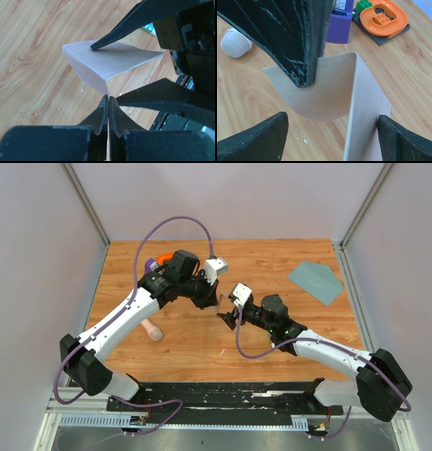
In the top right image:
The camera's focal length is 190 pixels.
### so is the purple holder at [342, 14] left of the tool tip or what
no

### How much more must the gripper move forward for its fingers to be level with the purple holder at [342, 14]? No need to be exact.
~31 centimetres

